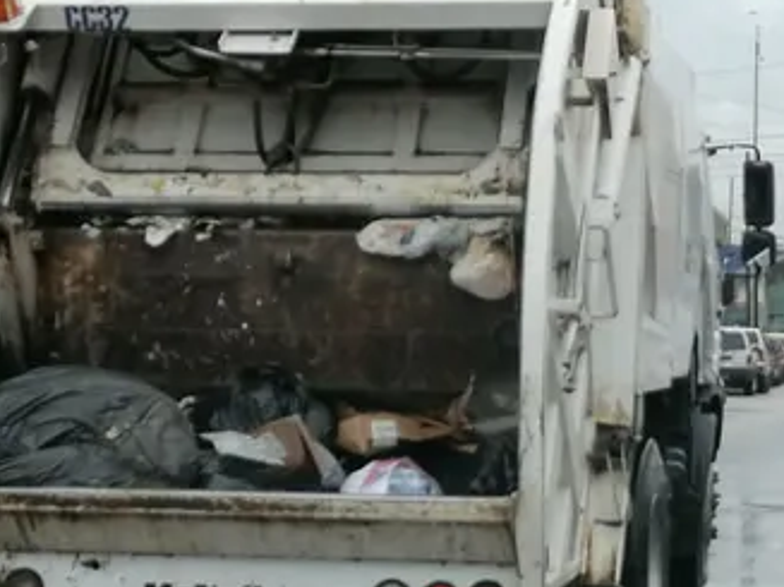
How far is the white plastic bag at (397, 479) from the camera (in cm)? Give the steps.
Endpoints: (340, 489), (442, 489)
Actual span: about 35.5 cm
Span in the image = 442 - 340 = 102 px
Focal length: about 2150 px
Distance from the camera = focal length * actual span / span in the image = 2150 * 35.5 / 102 = 748.3 cm
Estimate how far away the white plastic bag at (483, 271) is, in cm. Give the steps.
Endpoints: (482, 232), (483, 300)
Actual span: about 24.0 cm
Span in the image = sqrt((483 - 482)^2 + (300 - 232)^2) = 68 px
Distance from the camera = focal length * actual span / span in the image = 2150 * 24.0 / 68 = 758.8 cm
